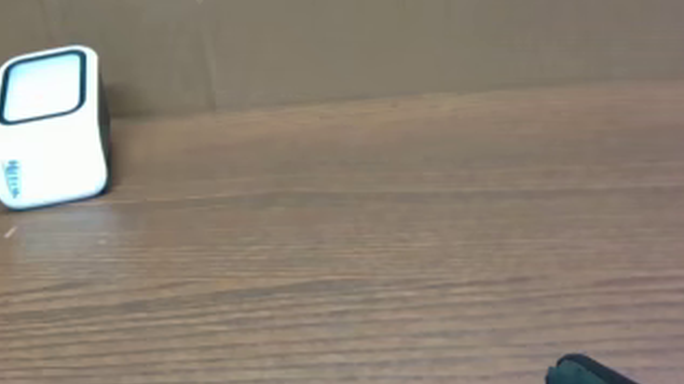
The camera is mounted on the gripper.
Q: whether the surface at (182, 363) is farther from the viewer than the surface at (480, 37)
A: Nope
Q: The surface at (510, 186) nearer to the lens than the surface at (139, 83)?
A: Yep
Q: Figure out whether the surface at (596, 139) or the surface at (337, 249) is nearer the camera. Answer in a sentence.
A: Checking the surface at (337, 249) against the surface at (596, 139), the one with less depth is the surface at (337, 249).
Q: need distance the surface at (337, 249) to the surface at (480, 37)
Answer in a sentence.
A: distance from the surface at (337, 249) to the surface at (480, 37) is roughly 250 mm
Q: What's the as-the-crow-flies distance from the surface at (510, 186) to the surface at (139, 83)? Answer in a sentence.
A: A straight line from the surface at (510, 186) to the surface at (139, 83) would be 346 mm long.
Q: Give me the range from the camera to the surface at (467, 206). Answer in a sentence.
A: The range from the camera to the surface at (467, 206) is 471 mm.
